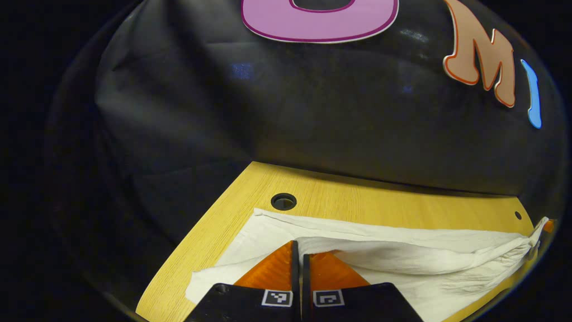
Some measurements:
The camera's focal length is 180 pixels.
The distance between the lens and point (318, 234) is 27.3 cm.
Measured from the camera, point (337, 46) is 23.3 cm away.
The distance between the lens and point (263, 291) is 6.7 cm.
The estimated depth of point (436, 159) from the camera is 30.3 cm.
